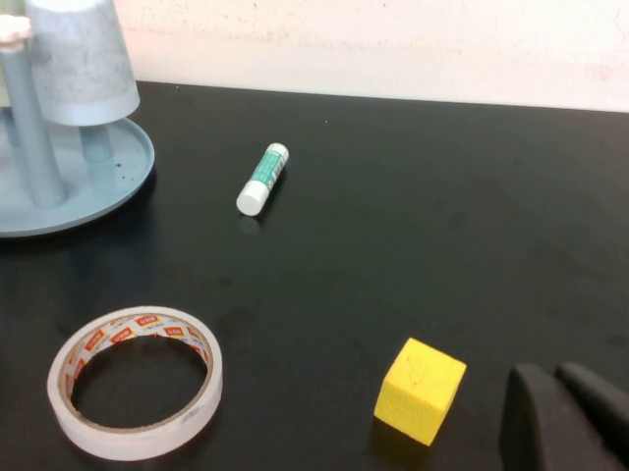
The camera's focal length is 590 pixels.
point (105, 354) further from lens than point (434, 162) Answer: No.
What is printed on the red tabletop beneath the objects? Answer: The tabletop is black, with no visible print.
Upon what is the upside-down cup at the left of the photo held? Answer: A stand with a round base
I need to know which is nearer the camera, point (354, 338) or the yellow cube seen at (420, 392). Answer: The yellow cube seen at (420, 392).
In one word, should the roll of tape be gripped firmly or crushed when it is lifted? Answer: Firmly
